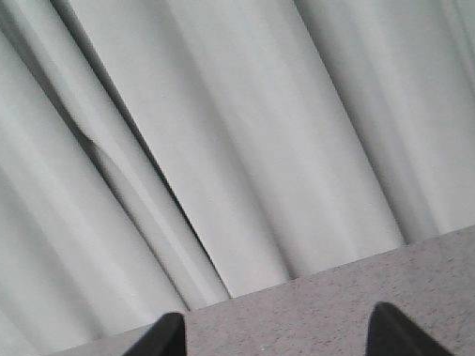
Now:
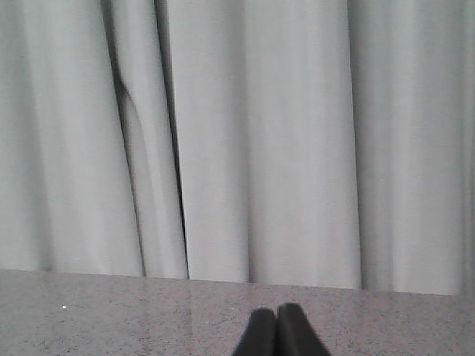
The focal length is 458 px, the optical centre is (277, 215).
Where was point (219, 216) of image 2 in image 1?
[233, 229]
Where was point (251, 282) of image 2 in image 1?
[292, 279]
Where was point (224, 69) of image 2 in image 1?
[174, 82]
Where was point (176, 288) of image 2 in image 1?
[221, 315]
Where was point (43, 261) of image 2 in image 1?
[93, 330]
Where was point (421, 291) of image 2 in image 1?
[469, 224]
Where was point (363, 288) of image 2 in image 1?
[407, 243]
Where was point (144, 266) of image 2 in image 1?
[184, 301]
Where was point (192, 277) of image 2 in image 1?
[234, 296]
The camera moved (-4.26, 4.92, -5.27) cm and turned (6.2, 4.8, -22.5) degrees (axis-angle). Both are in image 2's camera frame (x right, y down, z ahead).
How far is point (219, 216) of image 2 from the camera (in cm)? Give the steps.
In image 1: (233, 229)
Lens distortion: small
Without the rotation = (233, 229) rotated by (-6.2, -4.8, 22.5) degrees = (183, 252)
Shift in x = 183 − 219 = -36 px
Pixels from centre = 183 − 277 = -94 px
Depth = (focal length × move right − pixels from centre × move ahead) / shift = (458 × (-4.26) − (-94) × (-5.27)) / (-36) = (-1951.08 − 495.38) / (-36) = -2446.46 / (-36) = 68.0 cm
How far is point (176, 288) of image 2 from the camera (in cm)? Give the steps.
In image 1: (221, 315)
Lens distortion: small
Without the rotation = (221, 315) rotated by (-6.2, -4.8, 22.5) degrees = (135, 331)
Shift in y = 331 − 288 = 43 px
Pixels from centre = 331 − 215 = 116 px
Depth = (focal length × move down − pixels from centre × move ahead) / shift = (458 × 4.92 − 116 × (-5.27)) / 43 = (2253.36 − (-611.32)) / 43 = 2864.68 / 43 = 66.6 cm
